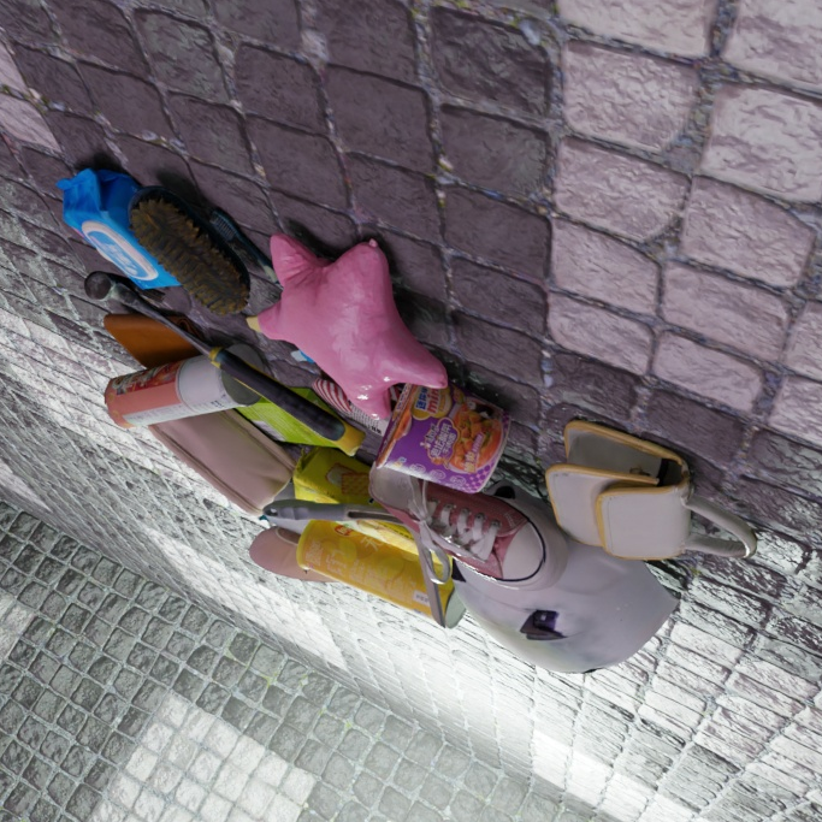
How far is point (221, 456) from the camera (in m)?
1.440
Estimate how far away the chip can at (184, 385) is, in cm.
130.1
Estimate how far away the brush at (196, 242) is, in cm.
102.1
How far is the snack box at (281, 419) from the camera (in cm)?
133.1
